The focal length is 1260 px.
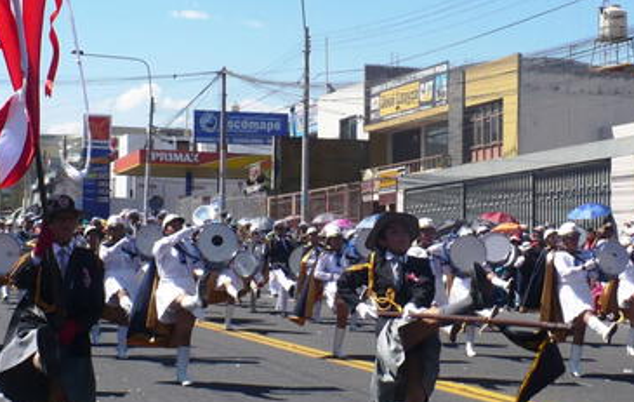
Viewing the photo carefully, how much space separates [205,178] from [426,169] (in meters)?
26.7

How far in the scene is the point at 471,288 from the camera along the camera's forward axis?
328 inches

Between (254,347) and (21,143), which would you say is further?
(254,347)

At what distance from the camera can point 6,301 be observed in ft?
87.7

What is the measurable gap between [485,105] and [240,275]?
23056 millimetres

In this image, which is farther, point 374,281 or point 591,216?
point 591,216

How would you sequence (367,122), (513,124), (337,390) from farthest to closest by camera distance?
(367,122) > (513,124) > (337,390)

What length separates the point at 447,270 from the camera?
16.4 meters

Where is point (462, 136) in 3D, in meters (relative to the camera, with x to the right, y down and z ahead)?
(5.22, -2.30, 44.76)

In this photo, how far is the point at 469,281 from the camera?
8717mm

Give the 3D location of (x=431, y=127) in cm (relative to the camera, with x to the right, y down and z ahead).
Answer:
(445, -283, 4856)

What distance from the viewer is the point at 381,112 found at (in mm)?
51245

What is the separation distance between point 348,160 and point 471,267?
4674 centimetres

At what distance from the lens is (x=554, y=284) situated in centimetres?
1452

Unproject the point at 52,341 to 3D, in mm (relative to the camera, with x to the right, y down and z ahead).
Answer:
(-1548, 825, 7438)

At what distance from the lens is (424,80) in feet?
155

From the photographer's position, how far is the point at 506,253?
54.1 ft

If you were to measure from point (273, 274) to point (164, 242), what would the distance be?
34.0ft

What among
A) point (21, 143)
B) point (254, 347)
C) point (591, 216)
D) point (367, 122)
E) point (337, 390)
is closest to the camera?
point (21, 143)

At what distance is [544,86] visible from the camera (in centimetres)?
4184

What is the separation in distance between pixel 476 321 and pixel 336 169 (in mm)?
48963

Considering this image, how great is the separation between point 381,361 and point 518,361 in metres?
8.13

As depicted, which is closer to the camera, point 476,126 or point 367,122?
point 476,126
